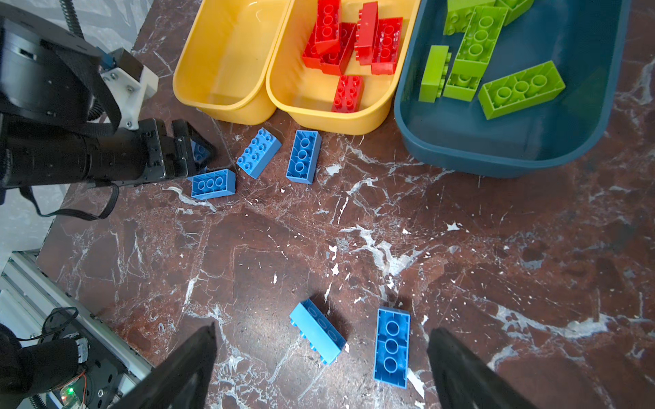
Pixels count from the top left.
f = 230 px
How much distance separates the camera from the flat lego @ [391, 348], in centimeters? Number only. 23.6
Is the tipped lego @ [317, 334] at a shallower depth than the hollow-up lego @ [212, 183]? yep
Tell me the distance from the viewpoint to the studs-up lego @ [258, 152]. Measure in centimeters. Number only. 33.3
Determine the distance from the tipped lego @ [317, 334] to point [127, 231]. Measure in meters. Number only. 0.385
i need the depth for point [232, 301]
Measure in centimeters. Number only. 32.0
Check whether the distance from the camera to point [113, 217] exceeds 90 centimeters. nope
